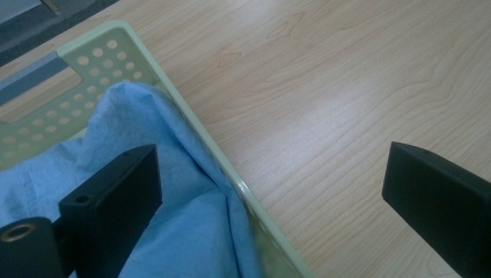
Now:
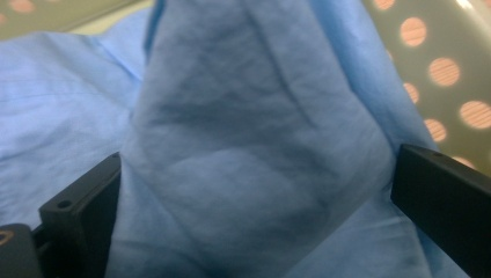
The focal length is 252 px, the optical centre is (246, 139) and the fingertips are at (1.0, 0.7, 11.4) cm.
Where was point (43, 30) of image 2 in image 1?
[59, 141]
